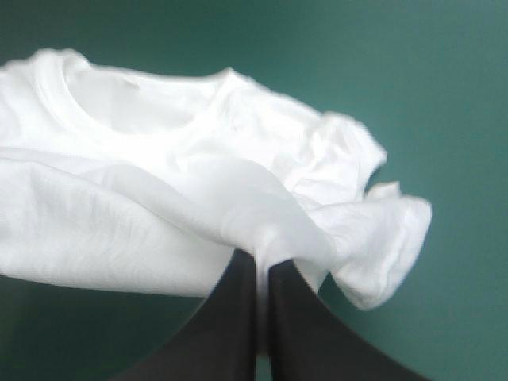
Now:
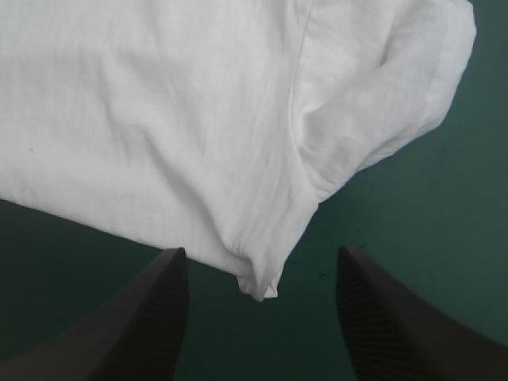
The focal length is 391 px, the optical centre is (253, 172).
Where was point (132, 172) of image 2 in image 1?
out of view
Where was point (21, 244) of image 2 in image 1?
out of view
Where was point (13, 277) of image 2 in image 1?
out of view
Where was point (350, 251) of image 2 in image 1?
on the gripper
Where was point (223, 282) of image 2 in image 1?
out of view
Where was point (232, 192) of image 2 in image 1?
out of view
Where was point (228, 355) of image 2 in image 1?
out of view
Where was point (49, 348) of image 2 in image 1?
on the gripper
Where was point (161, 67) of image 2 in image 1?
out of view
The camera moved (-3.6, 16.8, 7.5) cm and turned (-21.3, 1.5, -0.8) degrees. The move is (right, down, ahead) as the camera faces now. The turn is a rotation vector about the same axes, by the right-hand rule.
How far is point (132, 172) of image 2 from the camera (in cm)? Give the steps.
Match in image 1: out of view, so can't triangulate
Depth ≈ 26.9 cm
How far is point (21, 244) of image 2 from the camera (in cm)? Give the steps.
Match in image 1: out of view, so can't triangulate
Depth ≈ 29.0 cm
